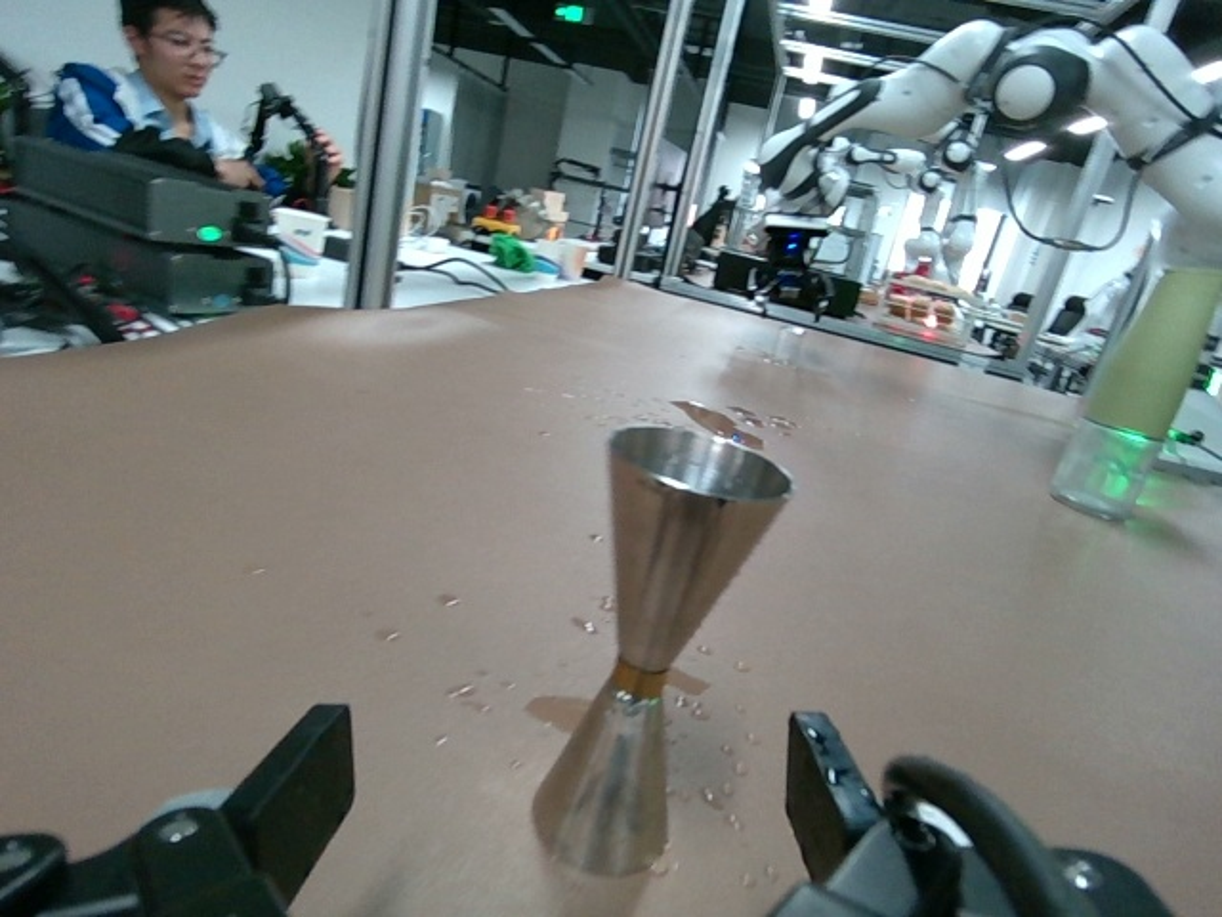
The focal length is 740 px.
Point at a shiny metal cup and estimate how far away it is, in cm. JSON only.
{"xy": [697, 497], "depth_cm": 18.0}
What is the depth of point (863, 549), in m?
0.488
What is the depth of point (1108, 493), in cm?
70.3
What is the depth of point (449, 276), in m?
1.365
